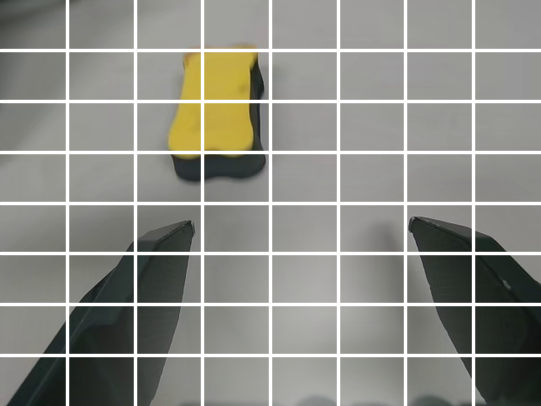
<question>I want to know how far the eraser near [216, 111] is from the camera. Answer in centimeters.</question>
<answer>~14.0 cm</answer>
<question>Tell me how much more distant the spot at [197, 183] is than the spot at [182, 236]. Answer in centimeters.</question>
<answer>~4.9 cm</answer>
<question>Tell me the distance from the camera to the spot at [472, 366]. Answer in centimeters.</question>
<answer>~7.3 cm</answer>
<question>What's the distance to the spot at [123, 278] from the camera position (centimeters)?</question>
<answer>~6.6 cm</answer>
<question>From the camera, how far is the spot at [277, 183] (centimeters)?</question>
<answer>~13.8 cm</answer>
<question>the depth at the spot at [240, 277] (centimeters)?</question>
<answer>~11.5 cm</answer>
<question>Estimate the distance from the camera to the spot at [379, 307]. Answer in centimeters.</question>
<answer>~10.4 cm</answer>
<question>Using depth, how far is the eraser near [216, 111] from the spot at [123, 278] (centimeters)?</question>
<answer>~9.1 cm</answer>
